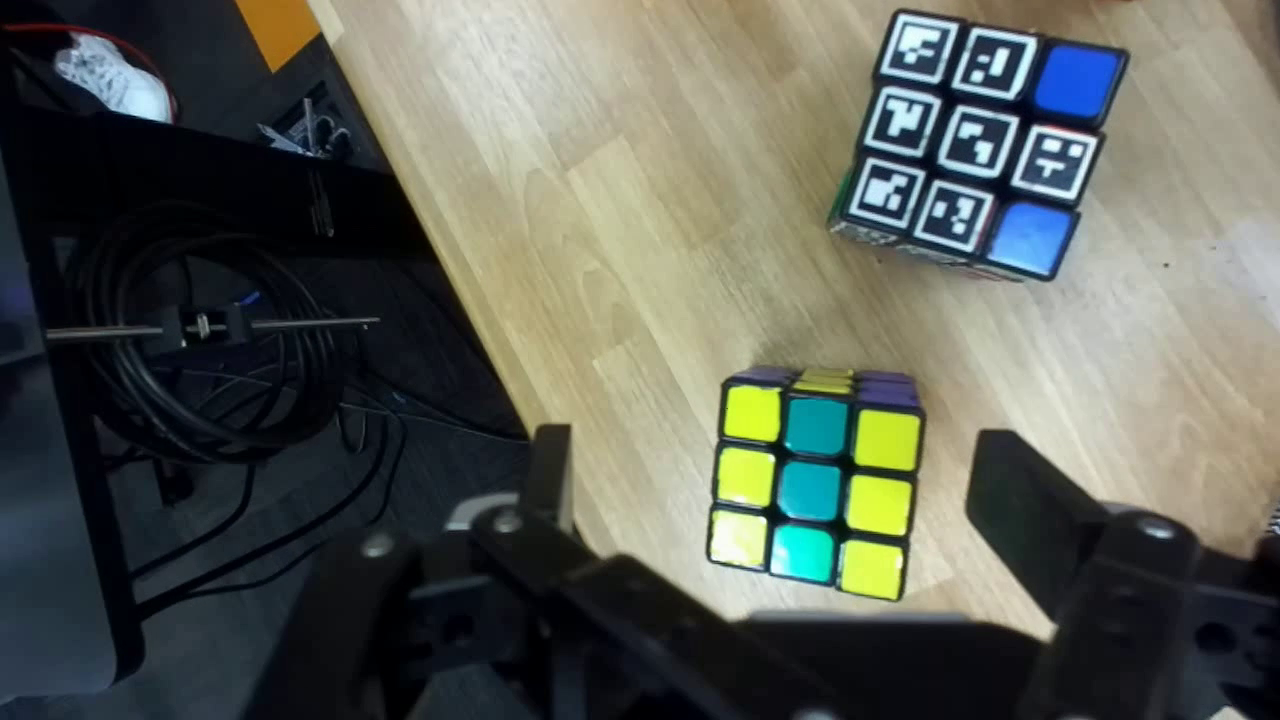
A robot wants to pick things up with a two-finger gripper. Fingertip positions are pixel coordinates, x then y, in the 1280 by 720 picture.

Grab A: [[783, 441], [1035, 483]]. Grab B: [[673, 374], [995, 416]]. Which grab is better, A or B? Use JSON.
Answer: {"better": "B", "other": "finger_hits_object"}

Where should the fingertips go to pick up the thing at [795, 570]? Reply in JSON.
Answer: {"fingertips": [[692, 447], [953, 485]]}

